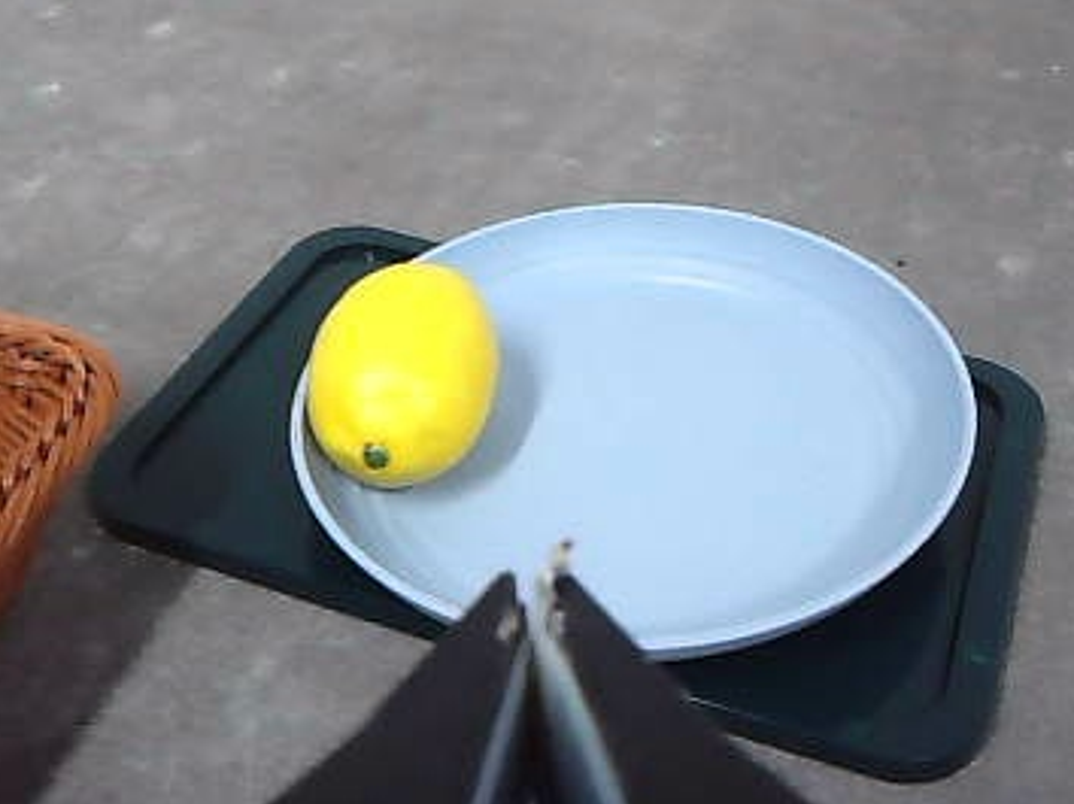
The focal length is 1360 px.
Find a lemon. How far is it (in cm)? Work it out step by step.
Position in the image: (405, 356)
Endpoints: (395, 488), (412, 261)
Apparent span = √((412 - 395)² + (488 - 261)²) = 228 px
Real span ≈ 6.8 cm
Distance = focal length · real span / apparent span = 1360 · 6.8 / 228 = 40.6 cm
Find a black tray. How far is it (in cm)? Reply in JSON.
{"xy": [884, 690], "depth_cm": 35.0}
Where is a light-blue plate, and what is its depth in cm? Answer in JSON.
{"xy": [735, 411], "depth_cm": 42.5}
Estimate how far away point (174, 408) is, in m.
0.437
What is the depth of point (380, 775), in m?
0.090
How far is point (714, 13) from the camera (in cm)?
66.9
